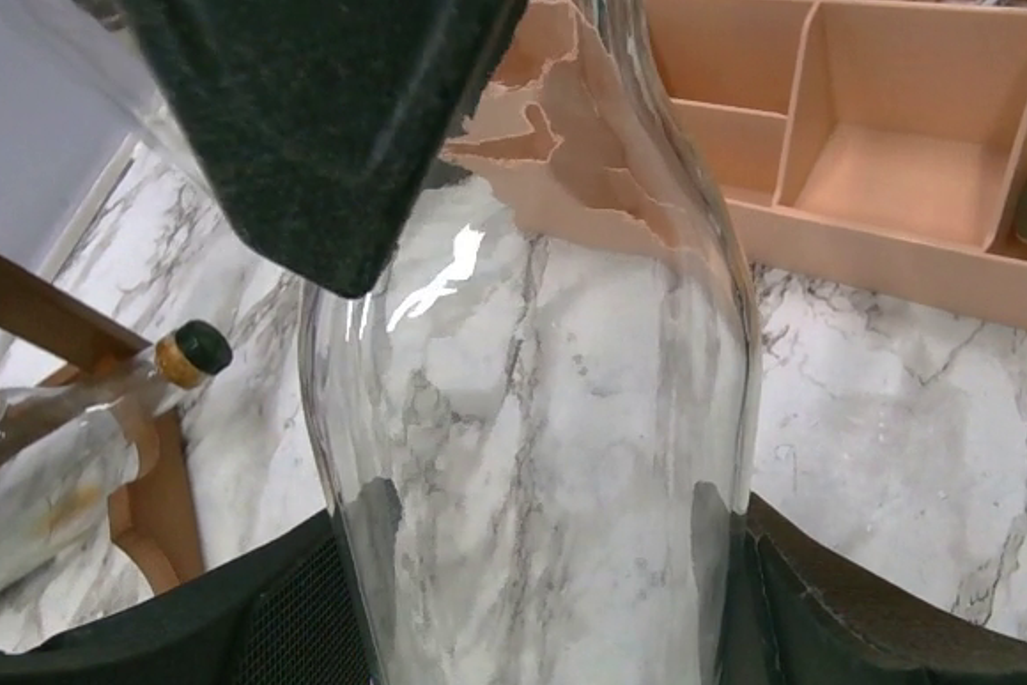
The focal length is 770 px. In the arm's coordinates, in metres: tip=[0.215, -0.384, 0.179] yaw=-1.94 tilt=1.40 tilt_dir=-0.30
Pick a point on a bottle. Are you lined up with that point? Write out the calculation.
Bottle: at (530, 381)
Going straight down, the gripper lands at: (721, 653)
Offset right in the image ≈ 0.024 m, after correcting for the viewing angle (in raw pixels, the point is left of the landing spot)
Offset up in the image ≈ -0.014 m, after correcting for the viewing angle (in raw pixels, the point is above the landing spot)
Image right, in the arm's axes = (cos(yaw), sin(yaw)) = (cos(-1.94), sin(-1.94)) = (-0.361, -0.933)
Image up, in the arm's axes = (-sin(yaw), cos(yaw)) = (0.933, -0.361)
Move = offset right × image right + offset up × image up = 0.024 × (-0.361, -0.933) + (-0.014) × (0.933, -0.361) = (-0.022, -0.017) m
Target = tip + move = (0.215, -0.384) + (-0.022, -0.017) = (0.193, -0.401) m
Length of the move = √((-0.022)² + (-0.017)²) = 0.028 m
Lined up (within 0.02 m)? 0.028 ≥ 0.02, so no
